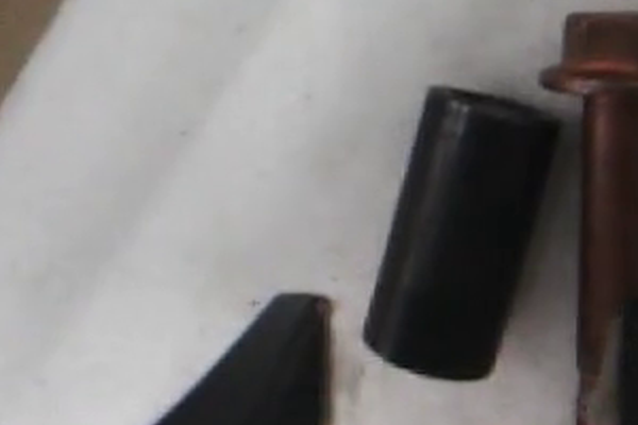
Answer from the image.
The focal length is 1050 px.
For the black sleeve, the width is 17 millimetres.
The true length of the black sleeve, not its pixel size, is 35 millimetres.
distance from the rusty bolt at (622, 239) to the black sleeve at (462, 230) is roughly 19 millimetres
